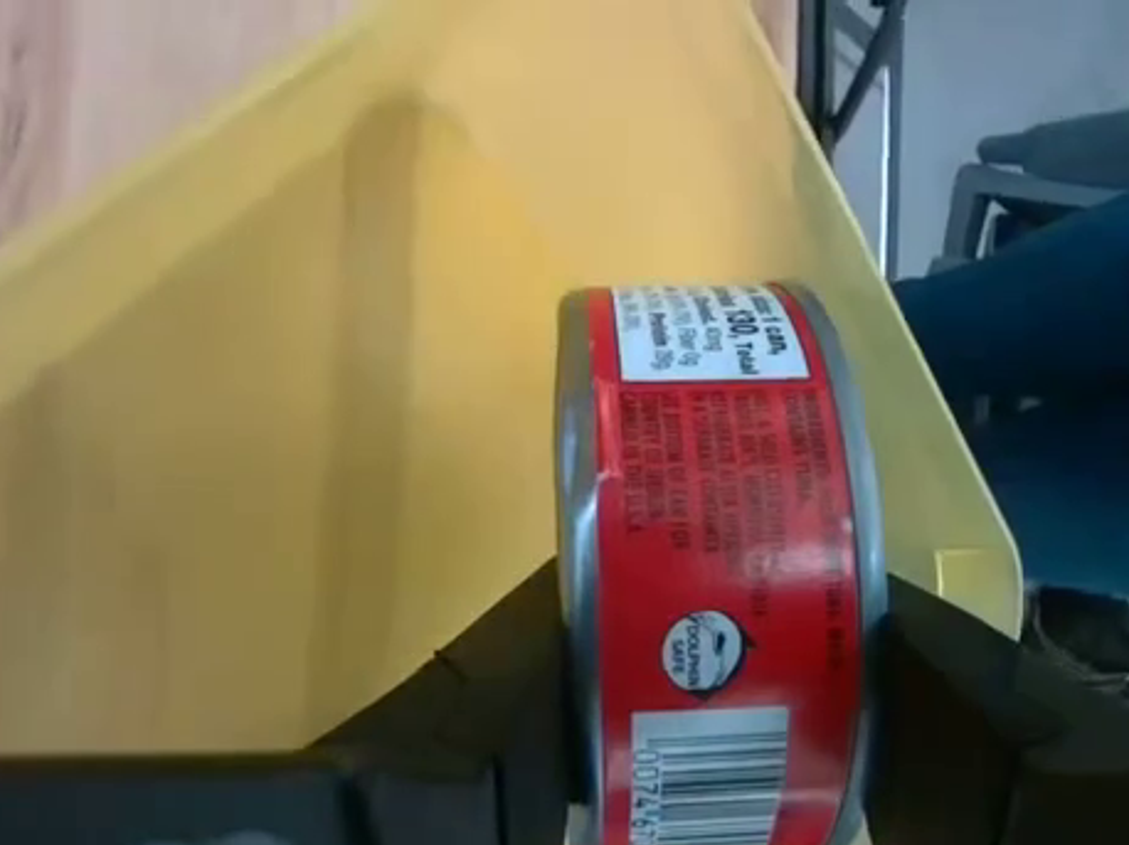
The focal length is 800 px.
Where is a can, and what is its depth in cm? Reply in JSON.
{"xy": [718, 493], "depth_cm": 8.3}
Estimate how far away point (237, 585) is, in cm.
13.7
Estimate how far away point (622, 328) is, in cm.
9.4
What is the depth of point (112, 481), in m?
0.125
